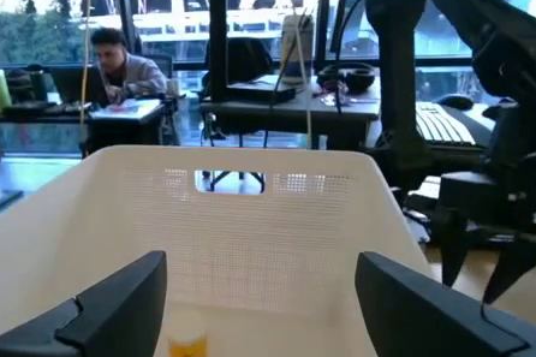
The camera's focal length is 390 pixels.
The lateral offset of the orange bottle from the gripper fingertips is 36mm left.
To line up on the orange bottle, the camera view shows the gripper should go down.
Looking through the camera, the orange bottle is about 382mm away.
